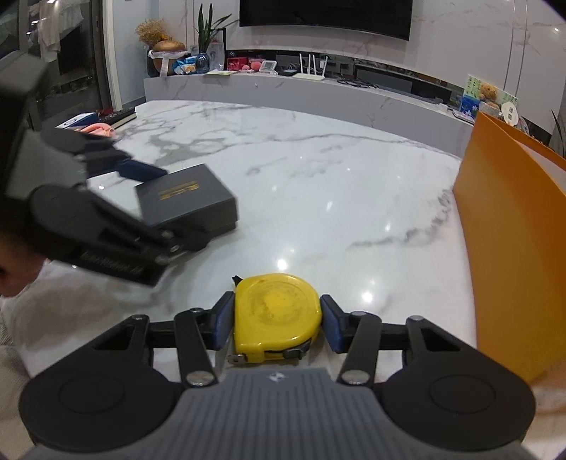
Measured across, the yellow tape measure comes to 4.0 cm.
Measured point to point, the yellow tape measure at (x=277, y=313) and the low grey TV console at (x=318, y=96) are 165.3 cm apart.
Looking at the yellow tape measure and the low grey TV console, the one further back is the low grey TV console.
